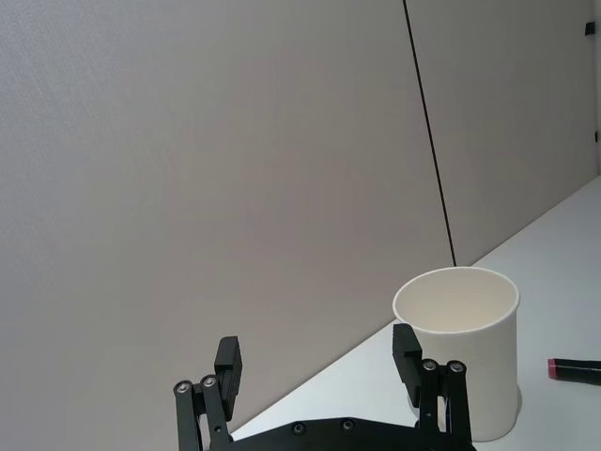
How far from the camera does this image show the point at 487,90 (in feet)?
1.623

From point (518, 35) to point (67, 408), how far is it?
0.671 meters

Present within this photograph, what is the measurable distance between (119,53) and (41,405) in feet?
0.854

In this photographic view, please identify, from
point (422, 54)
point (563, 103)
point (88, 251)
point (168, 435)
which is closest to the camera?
point (88, 251)

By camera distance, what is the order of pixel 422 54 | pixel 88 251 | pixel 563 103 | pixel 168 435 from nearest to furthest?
pixel 88 251, pixel 168 435, pixel 422 54, pixel 563 103

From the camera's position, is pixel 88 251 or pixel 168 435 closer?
pixel 88 251

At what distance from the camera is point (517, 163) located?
55.2 cm

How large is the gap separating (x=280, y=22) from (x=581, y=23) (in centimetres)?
56.7

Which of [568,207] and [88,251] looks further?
[568,207]

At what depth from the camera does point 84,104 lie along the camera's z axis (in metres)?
0.259

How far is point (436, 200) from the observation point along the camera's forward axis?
0.465 metres

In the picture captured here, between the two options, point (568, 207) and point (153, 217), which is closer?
point (153, 217)

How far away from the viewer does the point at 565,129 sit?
61.6 centimetres

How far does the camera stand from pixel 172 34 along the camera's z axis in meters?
0.284

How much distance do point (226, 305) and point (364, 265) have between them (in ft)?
0.532

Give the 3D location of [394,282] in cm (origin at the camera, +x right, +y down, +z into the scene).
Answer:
(11.1, 7.4, 44.2)

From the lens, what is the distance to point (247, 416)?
1.173 feet

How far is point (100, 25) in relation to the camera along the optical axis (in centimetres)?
25.9

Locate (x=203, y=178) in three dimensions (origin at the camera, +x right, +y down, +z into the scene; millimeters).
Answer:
(-82, -35, 309)

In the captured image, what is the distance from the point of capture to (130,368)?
0.293 m

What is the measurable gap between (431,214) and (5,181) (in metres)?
0.421

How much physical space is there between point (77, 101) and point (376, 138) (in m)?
0.279

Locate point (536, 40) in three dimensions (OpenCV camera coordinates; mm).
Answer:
(346, -264, 540)
